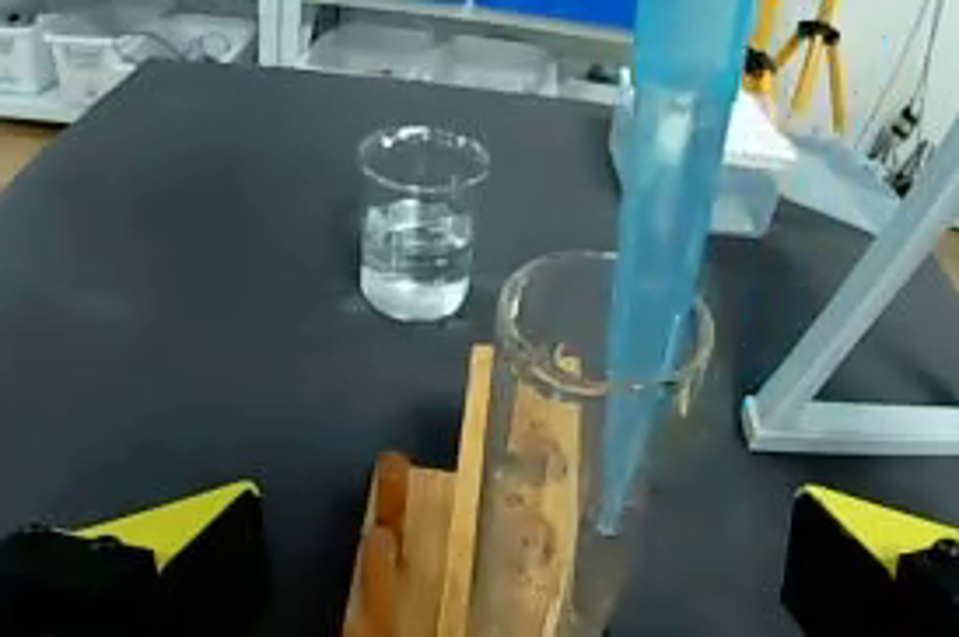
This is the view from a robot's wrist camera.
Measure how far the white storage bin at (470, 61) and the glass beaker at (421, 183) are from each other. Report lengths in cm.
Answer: 179.1cm
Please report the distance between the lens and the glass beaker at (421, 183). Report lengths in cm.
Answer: 37.0cm
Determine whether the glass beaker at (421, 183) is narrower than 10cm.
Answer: yes
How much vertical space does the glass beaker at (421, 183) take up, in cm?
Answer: 8.3cm
